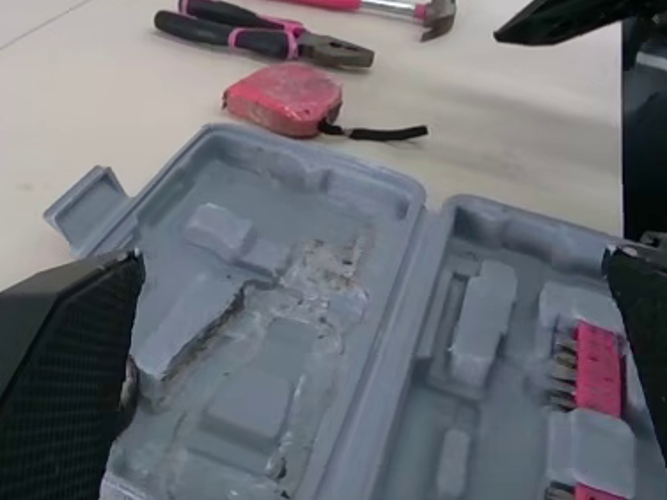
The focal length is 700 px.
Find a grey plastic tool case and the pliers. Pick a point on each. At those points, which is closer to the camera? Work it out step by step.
Grey plastic tool case: pixel (343, 344), depth: about 27.0 cm
Pliers: pixel (204, 22), depth: about 47.8 cm
Compare the depths: 27.0 < 47.8
Closer: grey plastic tool case
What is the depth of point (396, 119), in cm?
43.5
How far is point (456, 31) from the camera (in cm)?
56.1
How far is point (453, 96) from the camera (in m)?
0.47
